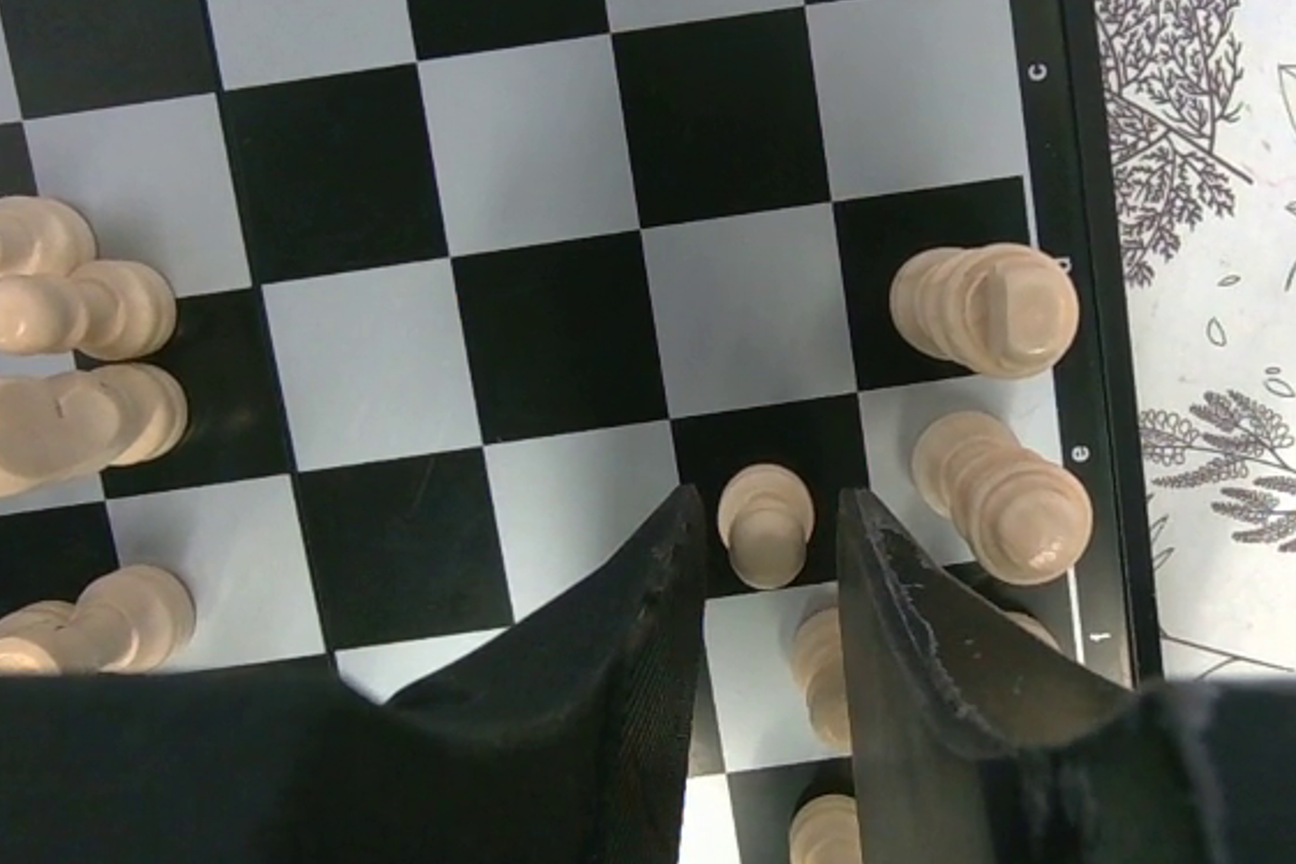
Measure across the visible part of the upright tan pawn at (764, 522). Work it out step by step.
Actual size ≈ 2.0 cm
Endpoints: (752, 586), (776, 466)
Size in pixels = √((776 - 752)² + (586 - 466)²) = 122 px
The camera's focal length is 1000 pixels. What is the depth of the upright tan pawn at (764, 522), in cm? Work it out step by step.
Distance from the camera = focal length · actual size / size in pixels = 1000 · 2.0 / 122 = 16.4 cm
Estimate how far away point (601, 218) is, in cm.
16.3
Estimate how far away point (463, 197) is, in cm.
16.2
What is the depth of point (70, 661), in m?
0.141
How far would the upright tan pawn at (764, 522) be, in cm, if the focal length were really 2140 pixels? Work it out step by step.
Distance from the camera = focal length · actual size / size in pixels = 2140 · 2.0 / 122 = 35.1 cm
